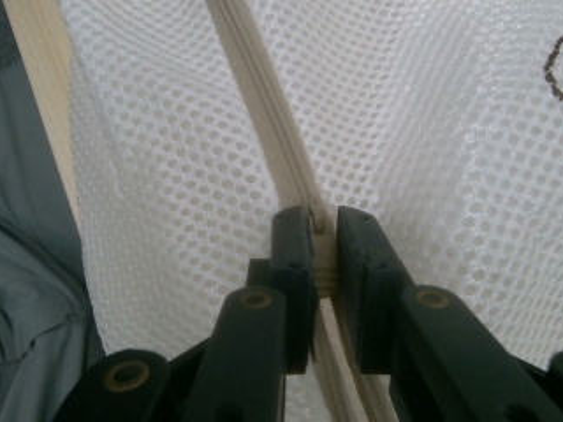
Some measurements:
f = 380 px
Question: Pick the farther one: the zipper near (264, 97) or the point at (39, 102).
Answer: The point at (39, 102), it's more distant.

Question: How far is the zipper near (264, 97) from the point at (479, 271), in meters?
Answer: Estimated: 0.072 meters.

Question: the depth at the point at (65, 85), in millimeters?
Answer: Approximately 163 millimeters.

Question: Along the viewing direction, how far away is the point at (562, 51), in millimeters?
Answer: 100 millimeters.

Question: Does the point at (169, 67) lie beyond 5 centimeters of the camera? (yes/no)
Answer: Yes

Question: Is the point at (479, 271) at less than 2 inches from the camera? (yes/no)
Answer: No

